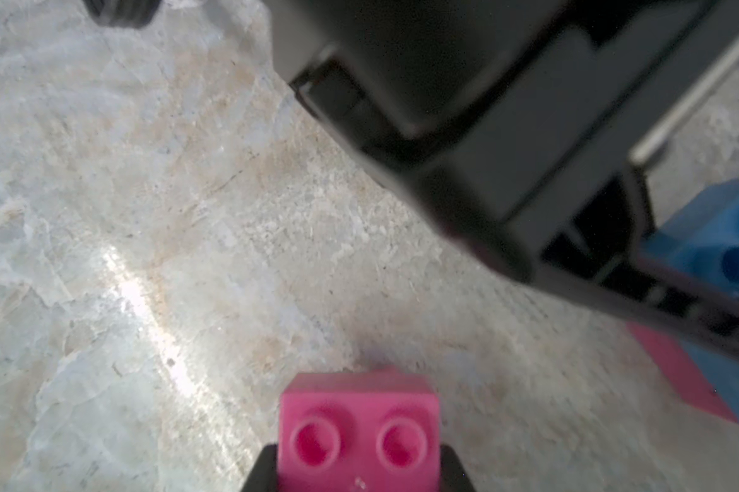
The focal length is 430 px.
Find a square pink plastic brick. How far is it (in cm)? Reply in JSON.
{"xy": [359, 424], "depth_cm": 8.6}
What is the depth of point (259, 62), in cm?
13.9
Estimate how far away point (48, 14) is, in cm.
14.4
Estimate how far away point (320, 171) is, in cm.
13.5
